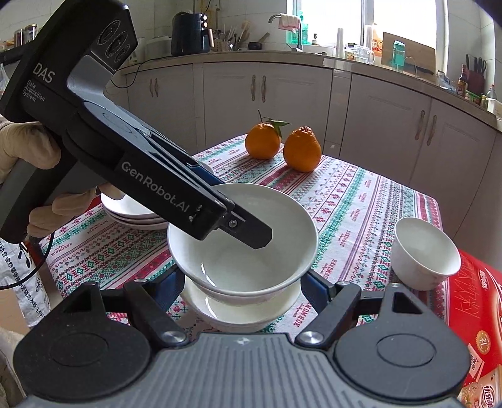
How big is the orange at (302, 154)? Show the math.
True span ≈ 8.8 cm
Endpoints: (292, 132), (311, 171)
Apparent span = √((311 - 292)² + (171 - 132)²) = 43 px
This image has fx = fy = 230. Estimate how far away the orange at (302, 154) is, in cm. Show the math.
Distance = focal length · true span / apparent span = 230 · 8.8 / 43 = 47.1 cm
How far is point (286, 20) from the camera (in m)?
1.014
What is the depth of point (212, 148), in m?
0.566
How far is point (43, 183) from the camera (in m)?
0.103
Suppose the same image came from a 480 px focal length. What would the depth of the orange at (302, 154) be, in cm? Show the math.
Distance = focal length · true span / apparent span = 480 · 8.8 / 43 = 98.2 cm
